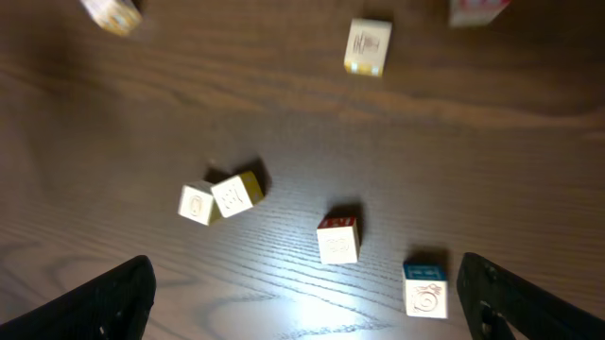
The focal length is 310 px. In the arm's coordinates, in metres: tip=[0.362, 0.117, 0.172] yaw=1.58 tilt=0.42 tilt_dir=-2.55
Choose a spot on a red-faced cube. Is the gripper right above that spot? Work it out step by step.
Red-faced cube: at (337, 229)
Where the gripper would land: (349, 192)
Error right in the image ≈ -0.007 m
Error up in the image ≈ -0.026 m
Image right, in the arm's axes = (cos(yaw), sin(yaw)) = (cos(1.58), sin(1.58)) = (-0.009, 1.000)
Image up, in the arm's axes = (-sin(yaw), cos(yaw)) = (-1.000, -0.009)
Move = error right * image right + error up * image up = -0.007 * (-0.009, 1.000) + (-0.026) * (-1.000, -0.009) = (0.026, -0.007) m
Goal = tip + move = (0.362, 0.117) + (0.026, -0.007) = (0.388, 0.110) m
Distance to move = sqrt(0.026^2 + (-0.007)^2) = 0.027 m
Lined up (within 0.02 m)? 0.027 >= 0.02, so no
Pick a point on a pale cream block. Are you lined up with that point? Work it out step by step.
Pale cream block: at (198, 208)
Where the gripper would land: (349, 192)
Error right in the image ≈ -0.132 m
Error up in the image ≈ -0.016 m
Image right, in the arm's axes = (cos(yaw), sin(yaw)) = (cos(1.58), sin(1.58)) = (-0.009, 1.000)
Image up, in the arm's axes = (-sin(yaw), cos(yaw)) = (-1.000, -0.009)
Move = error right * image right + error up * image up = -0.132 * (-0.009, 1.000) + (-0.016) * (-1.000, -0.009) = (0.017, -0.132) m
Goal = tip + move = (0.362, 0.117) + (0.017, -0.132) = (0.379, -0.015) m
Distance to move = sqrt(0.017^2 + (-0.132)^2) = 0.133 m
Lined up (within 0.02 m)? 0.133 >= 0.02, so no
